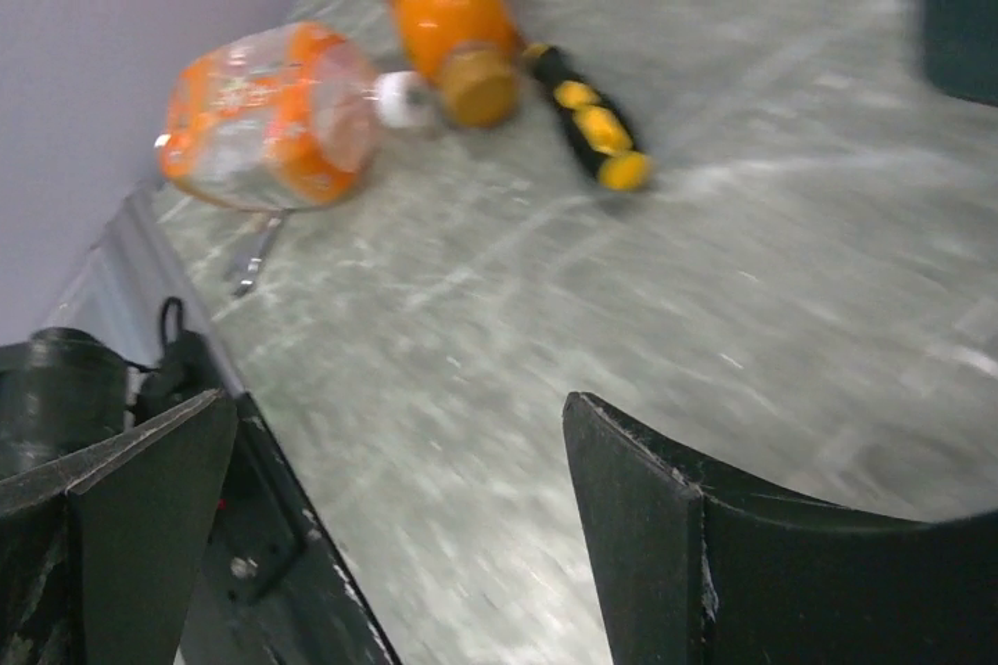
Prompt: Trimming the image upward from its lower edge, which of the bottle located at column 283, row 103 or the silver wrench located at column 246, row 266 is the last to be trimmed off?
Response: the bottle

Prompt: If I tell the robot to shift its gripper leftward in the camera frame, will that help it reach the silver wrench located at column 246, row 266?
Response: yes

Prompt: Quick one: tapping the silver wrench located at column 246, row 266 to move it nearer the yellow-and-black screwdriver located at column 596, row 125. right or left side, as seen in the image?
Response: left

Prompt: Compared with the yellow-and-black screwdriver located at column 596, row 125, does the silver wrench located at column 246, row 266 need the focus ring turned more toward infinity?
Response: yes

